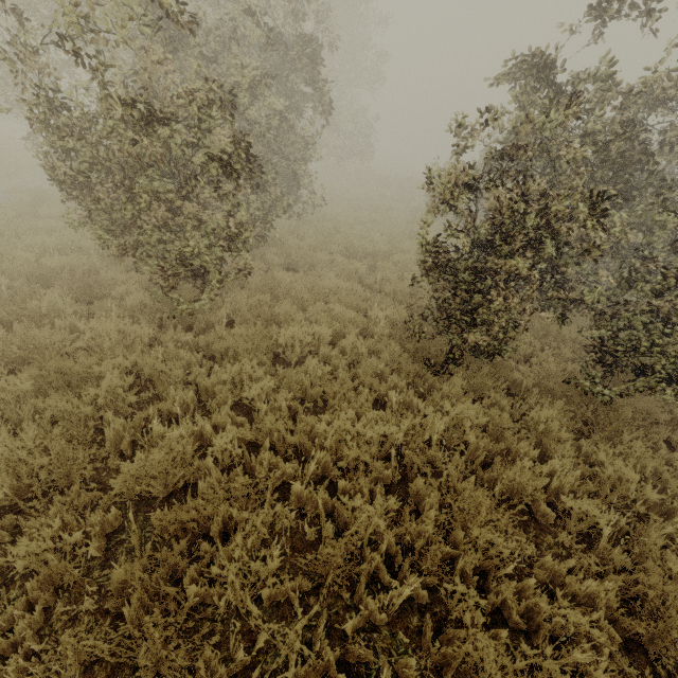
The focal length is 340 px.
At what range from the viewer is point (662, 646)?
2840 mm

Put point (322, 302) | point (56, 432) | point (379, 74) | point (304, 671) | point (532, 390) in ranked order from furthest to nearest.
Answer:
point (379, 74)
point (322, 302)
point (532, 390)
point (56, 432)
point (304, 671)

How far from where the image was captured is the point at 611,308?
5.44 metres

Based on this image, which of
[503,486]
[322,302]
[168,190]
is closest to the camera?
[503,486]

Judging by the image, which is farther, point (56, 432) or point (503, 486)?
point (503, 486)

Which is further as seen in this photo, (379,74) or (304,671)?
(379,74)

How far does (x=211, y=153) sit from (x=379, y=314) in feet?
14.2

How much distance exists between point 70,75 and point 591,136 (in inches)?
642

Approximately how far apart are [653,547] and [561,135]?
20.9 feet

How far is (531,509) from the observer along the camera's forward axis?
4.04 metres

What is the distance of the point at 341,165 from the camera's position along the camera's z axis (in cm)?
2591

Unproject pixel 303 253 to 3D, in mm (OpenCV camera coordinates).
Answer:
(-995, -2392, 9508)

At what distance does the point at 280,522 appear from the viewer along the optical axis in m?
3.39

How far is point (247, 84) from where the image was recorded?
657 cm

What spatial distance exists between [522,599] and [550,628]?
40 cm

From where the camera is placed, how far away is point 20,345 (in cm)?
470

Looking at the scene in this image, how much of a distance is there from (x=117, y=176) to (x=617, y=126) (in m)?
7.23

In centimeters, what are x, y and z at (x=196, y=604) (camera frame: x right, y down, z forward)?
(-118, 220, 281)

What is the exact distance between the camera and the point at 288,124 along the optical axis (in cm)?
875

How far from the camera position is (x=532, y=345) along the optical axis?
7102mm

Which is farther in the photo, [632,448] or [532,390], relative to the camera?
[532,390]

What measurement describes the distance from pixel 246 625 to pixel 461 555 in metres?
2.03

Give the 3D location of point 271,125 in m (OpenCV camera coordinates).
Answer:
(-1.76, -5.59, 8.88)
